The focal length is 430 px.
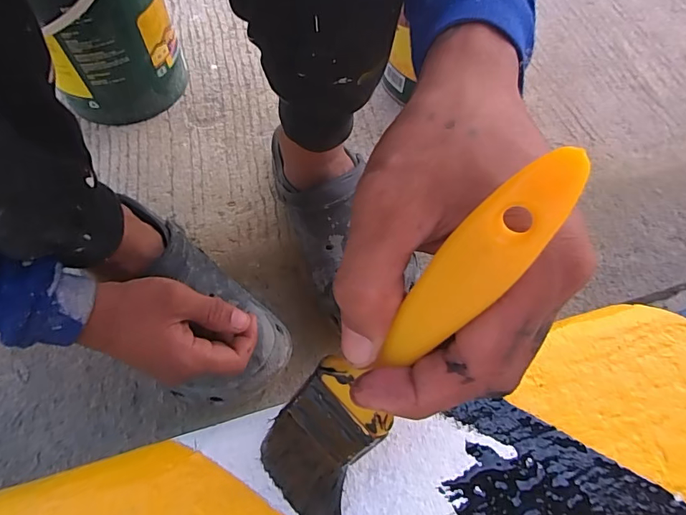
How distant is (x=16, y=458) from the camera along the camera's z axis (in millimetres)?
416

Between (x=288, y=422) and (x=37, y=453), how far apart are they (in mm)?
357

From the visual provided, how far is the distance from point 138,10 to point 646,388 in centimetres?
57.0

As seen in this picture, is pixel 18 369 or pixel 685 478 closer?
pixel 685 478

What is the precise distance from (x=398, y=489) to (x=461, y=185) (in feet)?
0.51

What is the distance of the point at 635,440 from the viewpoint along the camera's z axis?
224 mm

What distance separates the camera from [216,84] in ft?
2.00

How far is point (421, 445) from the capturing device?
0.22 metres

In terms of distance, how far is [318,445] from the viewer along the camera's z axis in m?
0.19

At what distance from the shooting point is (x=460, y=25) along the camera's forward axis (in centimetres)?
16.5

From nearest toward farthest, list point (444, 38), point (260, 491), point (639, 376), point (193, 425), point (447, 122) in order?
point (447, 122), point (444, 38), point (260, 491), point (639, 376), point (193, 425)

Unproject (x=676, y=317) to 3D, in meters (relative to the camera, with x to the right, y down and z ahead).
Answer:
(0.195, 0.034, 0.252)

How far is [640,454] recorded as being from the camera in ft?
0.72

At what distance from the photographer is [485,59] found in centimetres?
15.7

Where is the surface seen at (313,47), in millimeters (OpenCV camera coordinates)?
(-17, -127, 253)

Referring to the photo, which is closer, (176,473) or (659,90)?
(176,473)

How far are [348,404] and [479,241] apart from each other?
8.7 cm

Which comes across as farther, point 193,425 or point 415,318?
point 193,425

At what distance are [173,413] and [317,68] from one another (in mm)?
350

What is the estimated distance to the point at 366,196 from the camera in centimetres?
14.3

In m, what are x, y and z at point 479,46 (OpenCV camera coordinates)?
(0.052, -0.080, 0.159)

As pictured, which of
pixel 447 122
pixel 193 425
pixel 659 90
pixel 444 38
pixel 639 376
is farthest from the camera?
pixel 659 90
